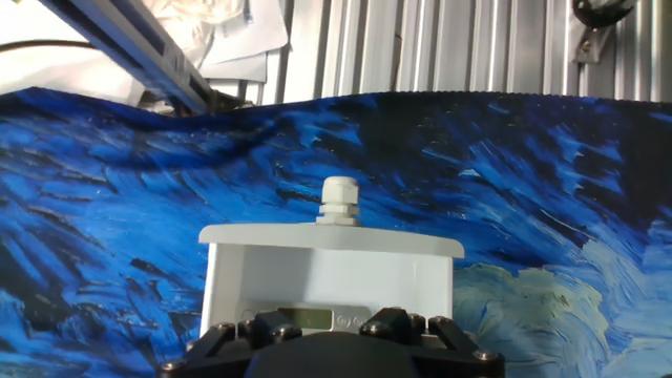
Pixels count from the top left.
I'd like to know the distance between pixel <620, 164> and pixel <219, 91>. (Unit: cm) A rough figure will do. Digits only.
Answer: 42
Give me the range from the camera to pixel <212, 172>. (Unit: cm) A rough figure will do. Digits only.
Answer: 48
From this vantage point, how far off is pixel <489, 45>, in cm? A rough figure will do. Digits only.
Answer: 51
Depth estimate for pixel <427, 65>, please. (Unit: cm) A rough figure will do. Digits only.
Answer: 51
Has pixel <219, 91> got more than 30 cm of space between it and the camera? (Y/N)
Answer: Y.
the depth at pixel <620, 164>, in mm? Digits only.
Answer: 498
